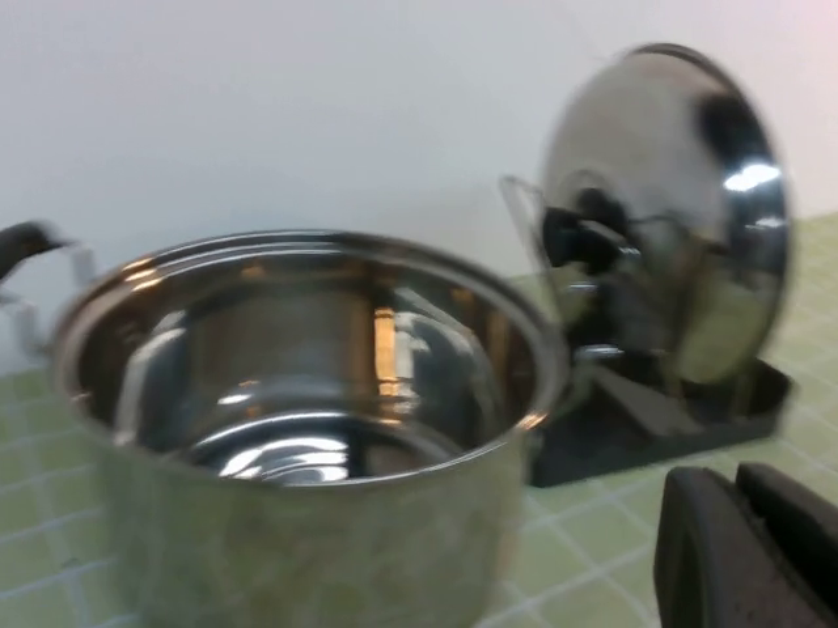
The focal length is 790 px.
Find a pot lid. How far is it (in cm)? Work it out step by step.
Position in the image: (661, 160)
Opposite edges: (597, 282), (768, 140)
Apparent span = √((768 − 597)² + (282 − 140)²) = 222 px
Actual span ≈ 12.8 cm
Depth = focal length × actual span ÷ apparent span = 790 × 12.8 ÷ 222 = 45.5 cm
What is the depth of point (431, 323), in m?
0.484
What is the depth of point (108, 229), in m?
0.527
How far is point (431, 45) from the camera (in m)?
0.561
